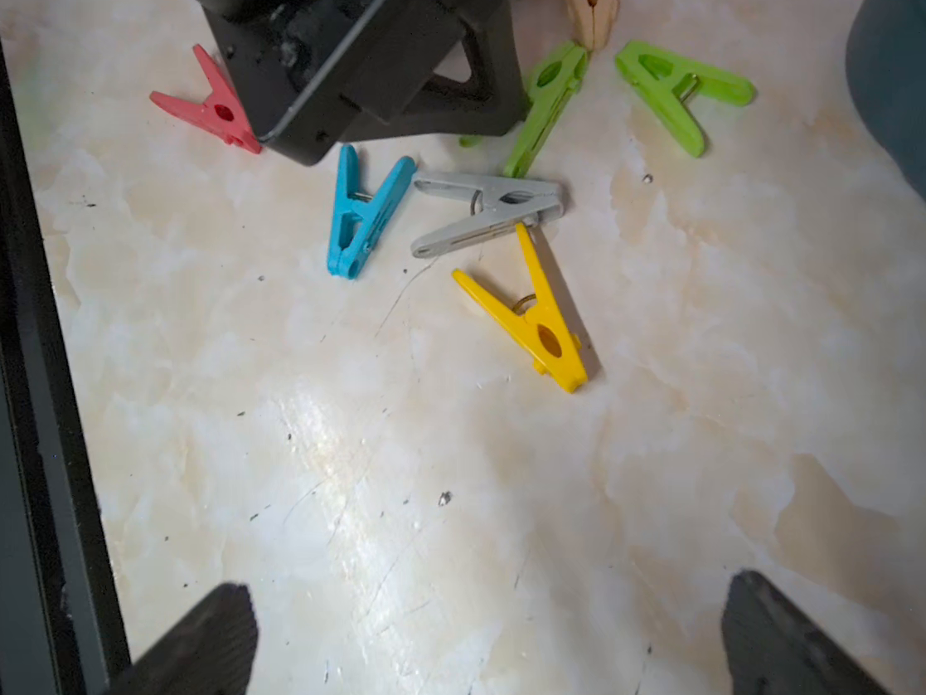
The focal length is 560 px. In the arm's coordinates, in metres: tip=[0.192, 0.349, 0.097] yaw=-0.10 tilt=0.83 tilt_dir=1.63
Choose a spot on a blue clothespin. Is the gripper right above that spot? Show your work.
Blue clothespin: at (362, 214)
Spot straight below the gripper: (538, 574)
Gap right in the picture: about -0.063 m
Gap up in the picture: about 0.114 m
Picture right, in the arm's axes = (cos(yaw), sin(yaw)) = (cos(-0.10), sin(-0.10)) = (0.995, -0.100)
Picture up, in the arm's axes = (-sin(yaw), cos(yaw)) = (0.100, 0.995)
Move = gap right * picture right + gap up * picture up = -0.063 * (0.995, -0.100) + 0.114 * (0.100, 0.995) = (-0.051, 0.120) m
Goal = tip + move = (0.192, 0.349) + (-0.051, 0.120) = (0.141, 0.469) m
Length of the move = sqrt((-0.051)^2 + 0.120^2) = 0.130 m
Lined up (within 0.02 m)? 0.130 >= 0.02, so no
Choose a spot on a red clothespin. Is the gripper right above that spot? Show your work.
Red clothespin: at (219, 117)
Spot straight below the gripper: (538, 574)
Gap right in the picture: about -0.130 m
Gap up in the picture: about 0.161 m
Picture right, in the arm's axes = (cos(yaw), sin(yaw)) = (cos(-0.10), sin(-0.10)) = (0.995, -0.100)
Picture up, in the arm's axes = (-sin(yaw), cos(yaw)) = (0.100, 0.995)
Move = gap right * picture right + gap up * picture up = -0.130 * (0.995, -0.100) + 0.161 * (0.100, 0.995) = (-0.113, 0.173) m
Goal = tip + move = (0.192, 0.349) + (-0.113, 0.173) = (0.079, 0.522) m
Length of the move = sqrt((-0.113)^2 + 0.173^2) = 0.207 m
Lined up (within 0.02 m)? 0.207 >= 0.02, so no
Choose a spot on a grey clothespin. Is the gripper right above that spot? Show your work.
Grey clothespin: at (506, 200)
Spot straight below the gripper: (538, 574)
Gap right in the picture: about -0.009 m
Gap up in the picture: about 0.118 m
Picture right, in the arm's axes = (cos(yaw), sin(yaw)) = (cos(-0.10), sin(-0.10)) = (0.995, -0.100)
Picture up, in the arm's axes = (-sin(yaw), cos(yaw)) = (0.100, 0.995)
Move = gap right * picture right + gap up * picture up = -0.009 * (0.995, -0.100) + 0.118 * (0.100, 0.995) = (0.003, 0.118) m
Goal = tip + move = (0.192, 0.349) + (0.003, 0.118) = (0.195, 0.467) m
Length of the move = sqrt(0.003^2 + 0.118^2) = 0.118 m
Lined up (within 0.02 m)? 0.118 >= 0.02, so no
